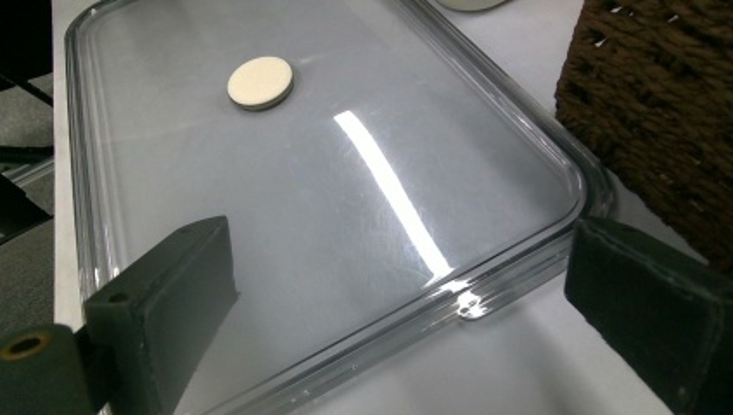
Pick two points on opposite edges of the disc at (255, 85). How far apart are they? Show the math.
Physical span: about 3.5 cm
Opposite edges: (230, 99), (290, 68)
Span in pixels = sqrt((290 - 230)^2 + (99 - 68)^2) = 68 px
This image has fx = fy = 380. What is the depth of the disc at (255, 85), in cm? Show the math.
Depth = focal length * physical span / span in pixels = 380 * 3.5 / 68 = 19.6 cm
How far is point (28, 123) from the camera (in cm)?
127.1
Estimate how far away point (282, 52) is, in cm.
21.2
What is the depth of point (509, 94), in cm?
17.1
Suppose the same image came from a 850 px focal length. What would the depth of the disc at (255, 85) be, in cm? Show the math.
Depth = focal length * physical span / span in pixels = 850 * 3.5 / 68 = 43.8 cm
